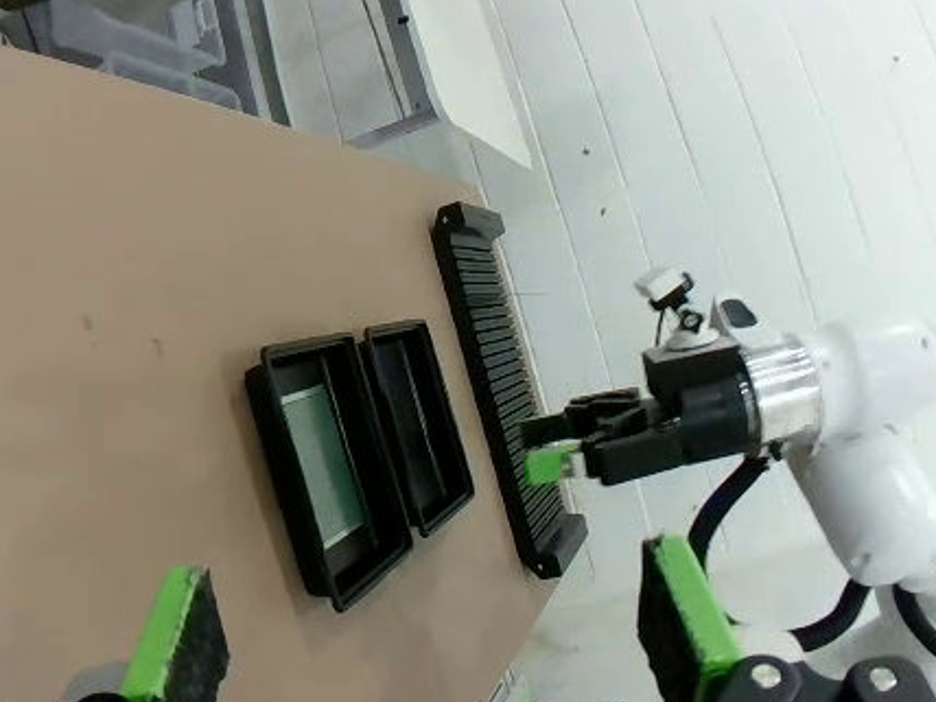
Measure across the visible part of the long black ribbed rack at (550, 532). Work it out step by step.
Real size ≈ 46.6 cm
Opposite edges: (460, 204), (561, 573)
Size in the image = √((561 − 460)² + (573 − 204)²) = 383 px
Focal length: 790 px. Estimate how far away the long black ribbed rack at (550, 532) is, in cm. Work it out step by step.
Depth = focal length × real size / size in the image = 790 × 46.6 / 383 = 96.1 cm
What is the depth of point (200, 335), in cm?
50.5
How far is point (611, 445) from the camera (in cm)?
51.3
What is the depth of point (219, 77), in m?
2.171
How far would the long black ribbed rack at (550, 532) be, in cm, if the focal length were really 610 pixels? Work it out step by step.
Depth = focal length × real size / size in the image = 610 × 46.6 / 383 = 74.2 cm
